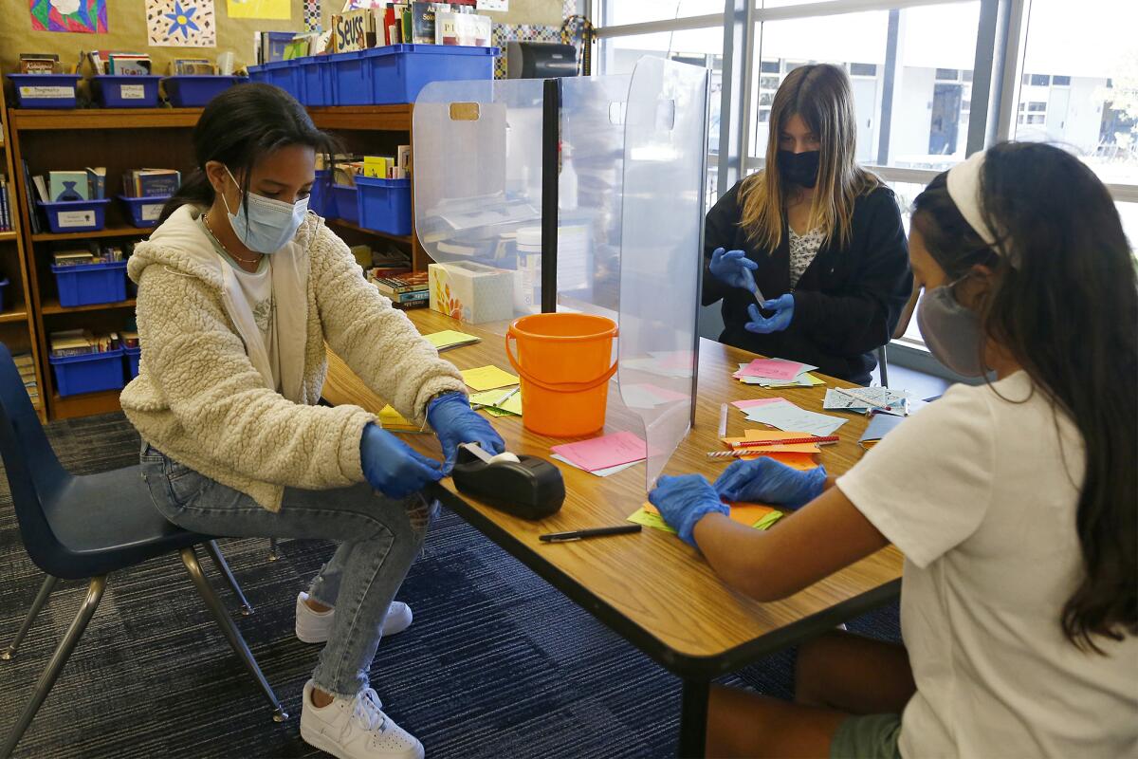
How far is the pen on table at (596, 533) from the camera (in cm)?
120.1
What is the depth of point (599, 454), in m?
1.49
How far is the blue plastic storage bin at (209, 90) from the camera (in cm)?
397.7
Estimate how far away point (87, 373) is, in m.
3.81
